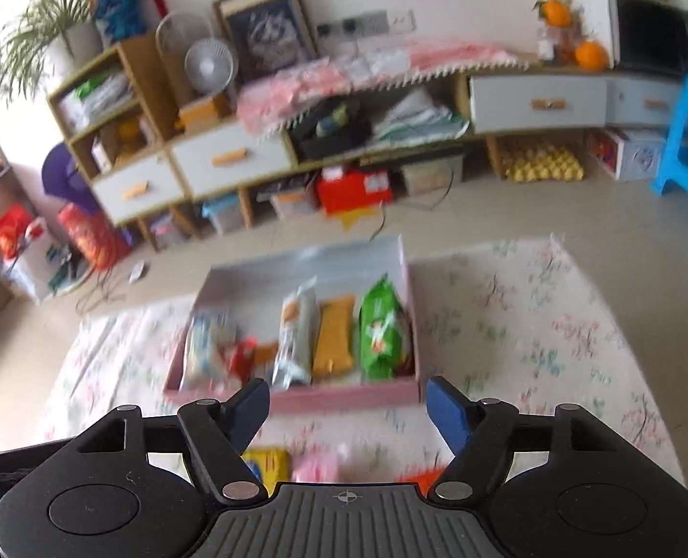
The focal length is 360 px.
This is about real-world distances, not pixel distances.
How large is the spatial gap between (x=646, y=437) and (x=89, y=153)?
1.502 metres

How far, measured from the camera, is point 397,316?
0.307 meters

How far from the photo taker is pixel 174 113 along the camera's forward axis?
0.999 meters

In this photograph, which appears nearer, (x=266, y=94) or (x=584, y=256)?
(x=584, y=256)

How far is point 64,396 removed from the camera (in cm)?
39.2

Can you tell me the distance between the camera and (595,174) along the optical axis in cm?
98.2

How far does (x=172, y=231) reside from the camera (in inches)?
48.37

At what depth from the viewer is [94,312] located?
1.124 meters

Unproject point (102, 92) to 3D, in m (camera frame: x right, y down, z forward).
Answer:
(-0.730, -0.576, 0.816)

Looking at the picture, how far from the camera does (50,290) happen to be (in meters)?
1.344

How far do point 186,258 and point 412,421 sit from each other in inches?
43.55

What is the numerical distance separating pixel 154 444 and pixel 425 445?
237 mm

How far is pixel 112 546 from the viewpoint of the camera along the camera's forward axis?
0.035 m

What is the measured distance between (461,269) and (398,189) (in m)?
0.764

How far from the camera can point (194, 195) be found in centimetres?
108.7

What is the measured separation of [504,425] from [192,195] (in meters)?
1.183

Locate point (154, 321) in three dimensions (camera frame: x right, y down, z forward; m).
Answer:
(-0.263, 0.057, 0.455)

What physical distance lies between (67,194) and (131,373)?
1114 millimetres

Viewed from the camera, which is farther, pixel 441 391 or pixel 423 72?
pixel 423 72

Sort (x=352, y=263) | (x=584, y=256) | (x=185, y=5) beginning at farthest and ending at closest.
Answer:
(x=185, y=5) → (x=584, y=256) → (x=352, y=263)

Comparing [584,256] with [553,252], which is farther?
[584,256]

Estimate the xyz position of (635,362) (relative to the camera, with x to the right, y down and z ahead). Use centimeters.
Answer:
(26.6, 7.3, 24.7)

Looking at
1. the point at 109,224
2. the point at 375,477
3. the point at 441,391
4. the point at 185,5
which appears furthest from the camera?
the point at 109,224
